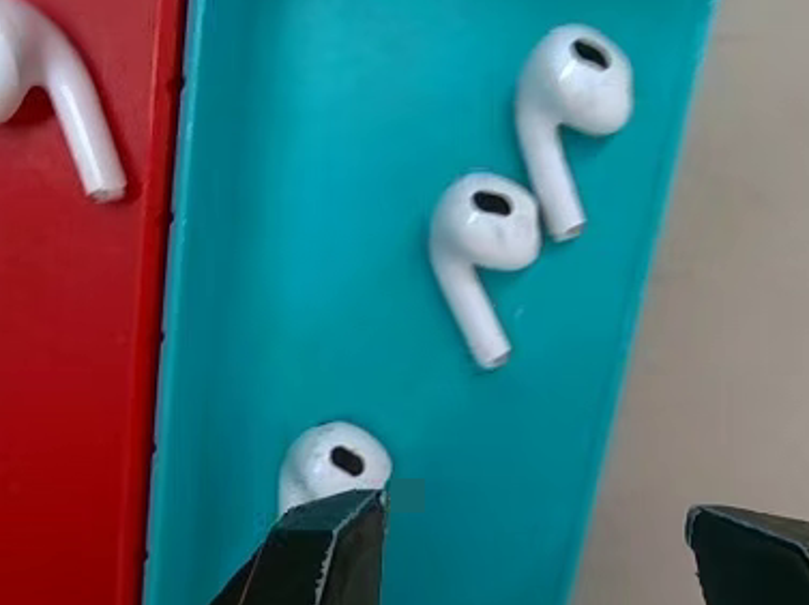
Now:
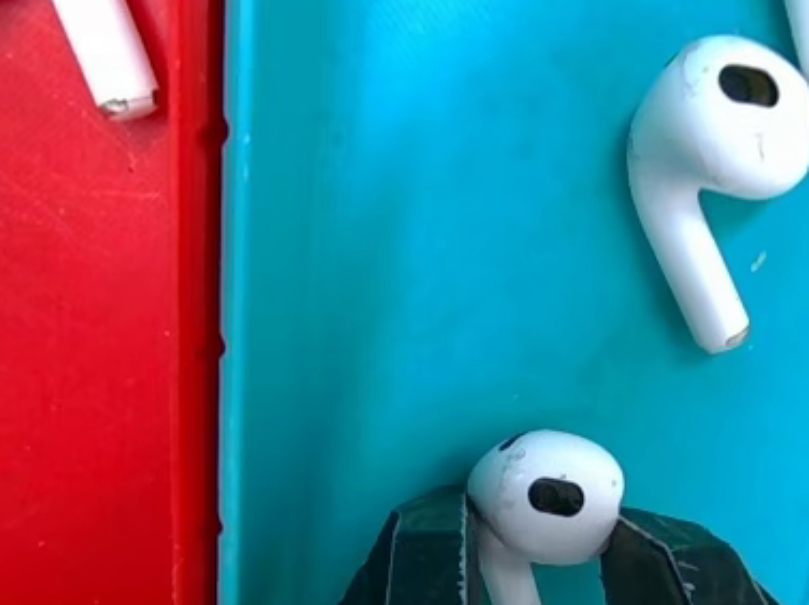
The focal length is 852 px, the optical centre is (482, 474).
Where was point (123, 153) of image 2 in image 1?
[102, 225]
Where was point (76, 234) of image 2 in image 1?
[63, 275]
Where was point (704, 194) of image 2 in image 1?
[476, 266]
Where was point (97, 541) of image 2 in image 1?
[57, 491]
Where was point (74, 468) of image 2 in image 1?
[46, 436]
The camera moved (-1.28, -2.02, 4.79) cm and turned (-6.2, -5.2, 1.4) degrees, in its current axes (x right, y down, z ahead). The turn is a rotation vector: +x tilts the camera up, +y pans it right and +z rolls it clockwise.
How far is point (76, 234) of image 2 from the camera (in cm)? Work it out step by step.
In image 1: (63, 275)
Lens distortion: small
Without the rotation = (63, 275) rotated by (6.2, 5.2, -1.4) degrees = (138, 194)
Parallax in x = 138 - 76 = 62 px
Pixels from centre = 138 - 482 = -344 px
Depth = (focal length * move right - pixels from centre * move ahead) / parallax = (852 * (-1.28) - (-344) * 4.79) / 62 = (-1090.56 - (-1647.76)) / 62 = 557.2 / 62 = 9.0 cm
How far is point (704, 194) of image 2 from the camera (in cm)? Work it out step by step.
In image 1: (476, 266)
Lens distortion: small
Without the rotation = (476, 266) rotated by (6.2, 5.2, -1.4) degrees = (548, 164)
Parallax in x = 548 - 704 = -156 px
Pixels from centre = 548 - 482 = 66 px
Depth = (focal length * move right - pixels from centre * move ahead) / parallax = (852 * (-1.28) - 66 * 4.79) / (-156) = (-1090.56 - 316.14) / (-156) = -1406.7 / (-156) = 9.0 cm
